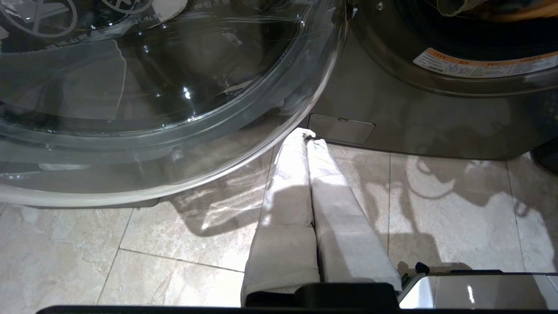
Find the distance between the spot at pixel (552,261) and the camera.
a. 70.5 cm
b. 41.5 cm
a
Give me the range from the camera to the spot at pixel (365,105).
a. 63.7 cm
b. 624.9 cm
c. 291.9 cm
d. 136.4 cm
a
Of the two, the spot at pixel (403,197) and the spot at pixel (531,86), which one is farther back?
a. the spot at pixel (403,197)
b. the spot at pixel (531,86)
a
